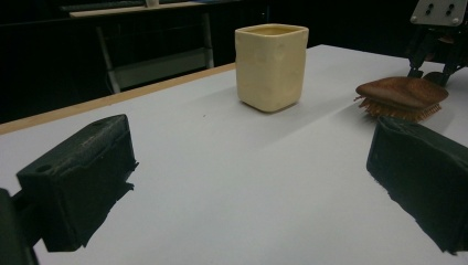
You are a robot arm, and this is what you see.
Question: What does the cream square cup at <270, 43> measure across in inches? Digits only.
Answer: 3.8

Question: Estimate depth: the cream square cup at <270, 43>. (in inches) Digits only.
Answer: 11.5

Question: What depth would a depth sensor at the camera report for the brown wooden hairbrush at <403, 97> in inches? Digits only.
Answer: 11.2

